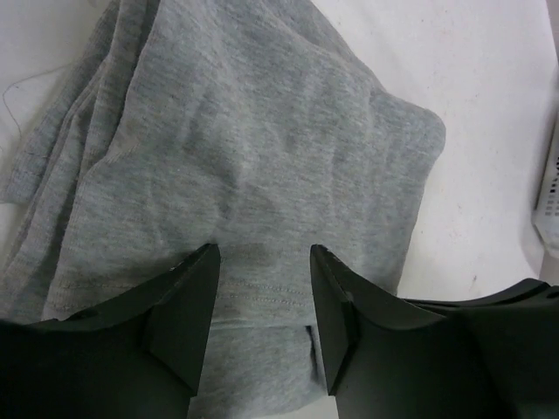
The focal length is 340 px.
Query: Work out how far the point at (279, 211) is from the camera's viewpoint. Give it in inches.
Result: The camera is 6.3 inches from the point at (279, 211).
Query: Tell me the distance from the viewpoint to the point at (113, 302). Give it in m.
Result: Maybe 0.084 metres.
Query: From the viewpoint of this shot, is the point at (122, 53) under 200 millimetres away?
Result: Yes
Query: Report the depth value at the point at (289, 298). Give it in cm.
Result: Close to 17.5 centimetres.
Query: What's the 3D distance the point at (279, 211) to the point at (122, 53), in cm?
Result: Just about 8.9 centimetres.
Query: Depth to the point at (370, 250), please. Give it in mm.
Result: 216 millimetres or so.
